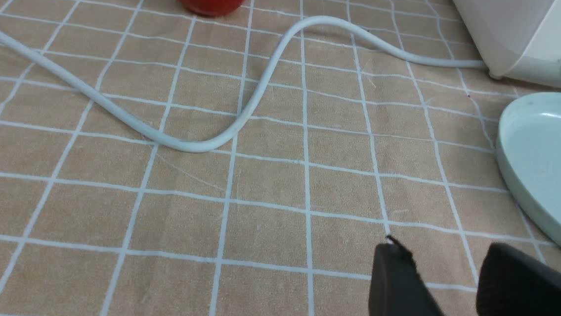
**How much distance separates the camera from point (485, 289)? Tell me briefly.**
4.3 inches, roughly.

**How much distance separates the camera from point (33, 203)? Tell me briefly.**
8.8 inches, roughly.

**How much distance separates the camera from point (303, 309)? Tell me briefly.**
8.3 inches, roughly.

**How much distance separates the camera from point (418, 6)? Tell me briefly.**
19.0 inches, roughly.

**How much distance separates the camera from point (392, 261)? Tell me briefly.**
4.1 inches, roughly.

